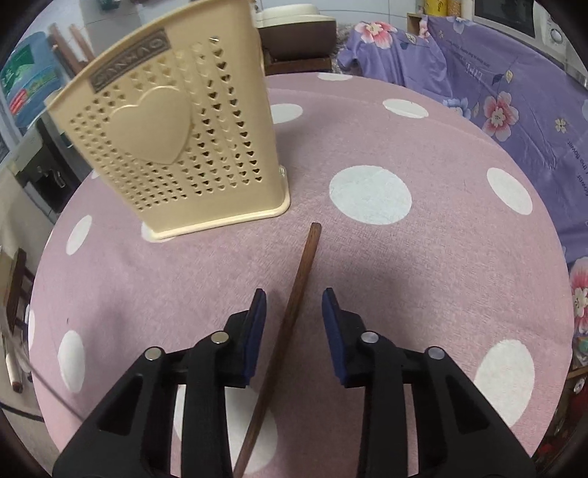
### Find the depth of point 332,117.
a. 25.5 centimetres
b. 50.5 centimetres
a

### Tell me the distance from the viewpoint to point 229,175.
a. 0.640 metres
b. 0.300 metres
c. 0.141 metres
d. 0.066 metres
c

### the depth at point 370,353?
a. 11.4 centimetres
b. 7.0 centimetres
b

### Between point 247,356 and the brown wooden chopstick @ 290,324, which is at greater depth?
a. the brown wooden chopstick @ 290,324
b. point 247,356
a

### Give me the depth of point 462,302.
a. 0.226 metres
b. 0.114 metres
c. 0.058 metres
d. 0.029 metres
b

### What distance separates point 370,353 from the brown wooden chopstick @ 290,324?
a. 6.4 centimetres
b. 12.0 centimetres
a

